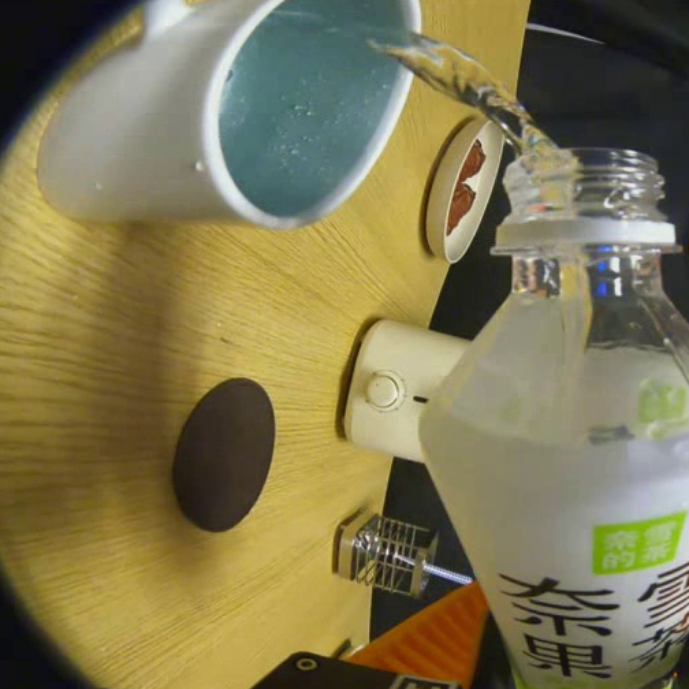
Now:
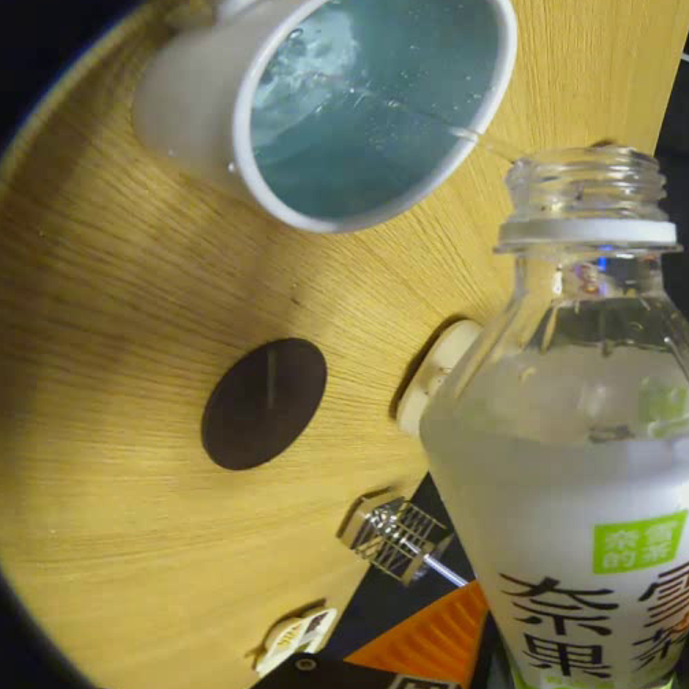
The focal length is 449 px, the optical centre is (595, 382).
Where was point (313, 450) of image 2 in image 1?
[283, 490]
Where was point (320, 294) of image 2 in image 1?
[246, 327]
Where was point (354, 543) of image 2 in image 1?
[352, 573]
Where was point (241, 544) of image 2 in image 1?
[257, 609]
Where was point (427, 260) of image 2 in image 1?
[330, 267]
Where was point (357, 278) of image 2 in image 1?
[275, 302]
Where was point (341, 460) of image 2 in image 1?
[309, 493]
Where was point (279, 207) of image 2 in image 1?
[249, 209]
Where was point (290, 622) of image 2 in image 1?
hidden
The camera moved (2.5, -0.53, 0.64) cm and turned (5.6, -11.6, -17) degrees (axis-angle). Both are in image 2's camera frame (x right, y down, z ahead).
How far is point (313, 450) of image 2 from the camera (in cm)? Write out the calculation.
In image 1: (283, 490)
Lens distortion: too large to triangulate
Estimated depth ≈ 29.8 cm
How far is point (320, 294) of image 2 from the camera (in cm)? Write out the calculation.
In image 1: (246, 327)
Lens distortion: too large to triangulate
Estimated depth ≈ 22.9 cm
